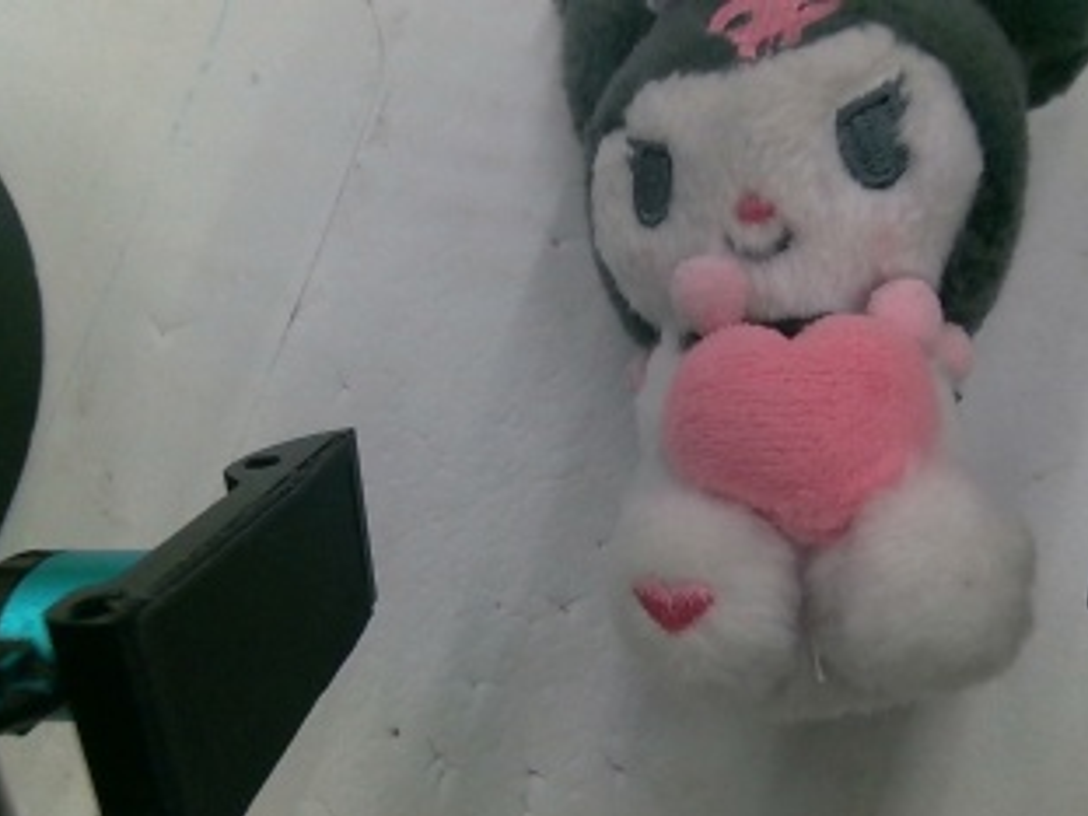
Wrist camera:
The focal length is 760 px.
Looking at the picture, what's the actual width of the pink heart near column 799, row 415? 2.6 centimeters
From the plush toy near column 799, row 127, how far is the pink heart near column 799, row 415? 3.5 centimeters
